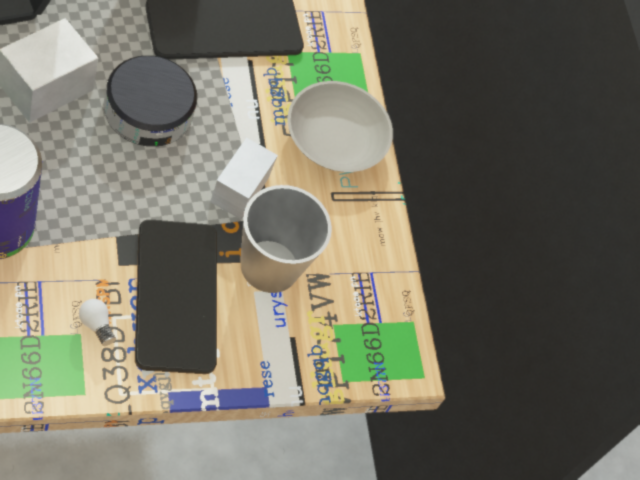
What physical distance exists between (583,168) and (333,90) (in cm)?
27.4

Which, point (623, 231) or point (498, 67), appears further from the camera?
point (498, 67)

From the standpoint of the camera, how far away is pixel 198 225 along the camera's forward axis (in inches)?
50.18

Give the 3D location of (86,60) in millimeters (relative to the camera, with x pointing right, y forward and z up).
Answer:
(-213, 1280, 164)

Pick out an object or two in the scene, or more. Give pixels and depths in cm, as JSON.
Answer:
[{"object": "cup", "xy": [282, 236], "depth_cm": 128.2}, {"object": "can", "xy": [150, 100], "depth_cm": 129.6}]

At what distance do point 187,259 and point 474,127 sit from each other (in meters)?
0.58

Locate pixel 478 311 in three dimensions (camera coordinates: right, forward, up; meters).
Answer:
(0.194, 1.718, -0.087)

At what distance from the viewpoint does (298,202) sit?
4.081 feet

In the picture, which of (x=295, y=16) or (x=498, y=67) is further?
(x=498, y=67)

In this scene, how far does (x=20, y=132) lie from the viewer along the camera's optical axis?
3.806ft

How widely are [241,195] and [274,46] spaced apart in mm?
200

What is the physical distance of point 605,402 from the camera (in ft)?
4.60

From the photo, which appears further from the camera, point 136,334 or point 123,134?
point 123,134

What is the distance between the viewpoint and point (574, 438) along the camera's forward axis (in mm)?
1471

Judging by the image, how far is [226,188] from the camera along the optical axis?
127.0cm

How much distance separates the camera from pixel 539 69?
1.54m

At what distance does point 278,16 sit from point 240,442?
0.87 meters

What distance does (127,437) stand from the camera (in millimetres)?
2061
